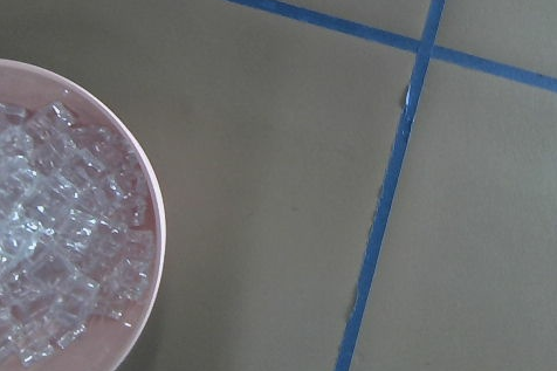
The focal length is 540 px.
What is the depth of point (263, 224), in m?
0.38
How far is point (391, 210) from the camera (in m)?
0.38
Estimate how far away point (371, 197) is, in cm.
38.1
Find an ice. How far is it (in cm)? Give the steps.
Pixel: (48, 247)
Endpoints: (49, 104), (49, 356)
Size in pixels = 356 - 104 = 252 px
True size ~ 15.3 cm
Distance = focal length * true size / size in pixels = 540 * 15.3 / 252 = 32.8 cm
